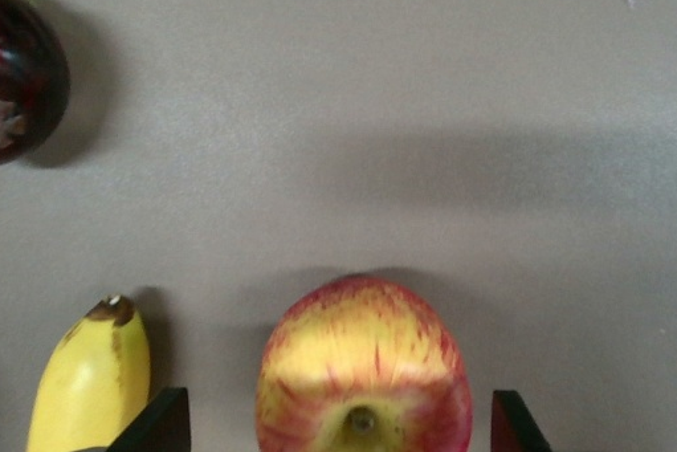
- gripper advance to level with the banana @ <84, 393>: 12 mm.
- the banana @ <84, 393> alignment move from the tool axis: Left 89 mm / up 3 mm.
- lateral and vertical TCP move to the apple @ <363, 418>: Right 8 mm / up 5 mm.
